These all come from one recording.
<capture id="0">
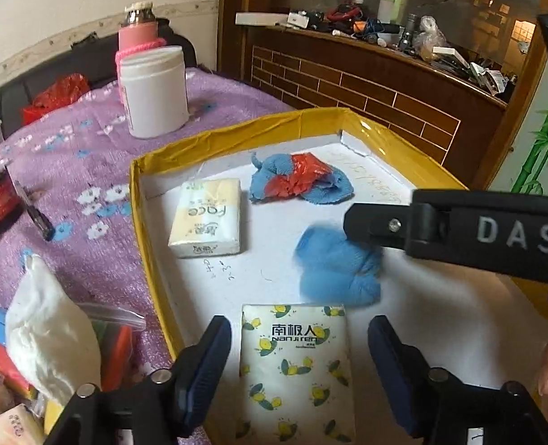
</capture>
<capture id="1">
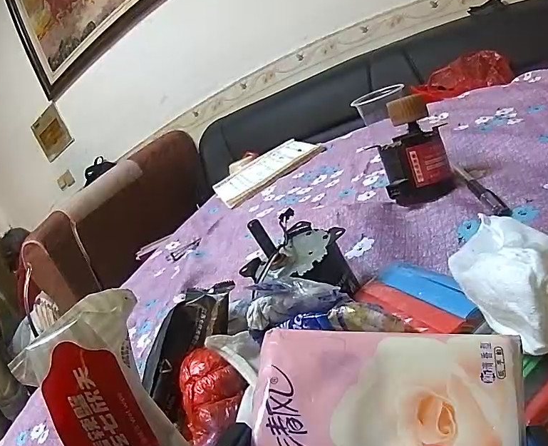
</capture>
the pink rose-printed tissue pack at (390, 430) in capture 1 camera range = 9.7cm
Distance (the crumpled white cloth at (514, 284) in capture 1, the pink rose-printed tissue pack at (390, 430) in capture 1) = 7.3cm
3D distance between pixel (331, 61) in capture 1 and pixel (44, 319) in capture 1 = 153.2cm
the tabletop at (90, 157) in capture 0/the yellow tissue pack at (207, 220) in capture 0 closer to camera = The yellow tissue pack
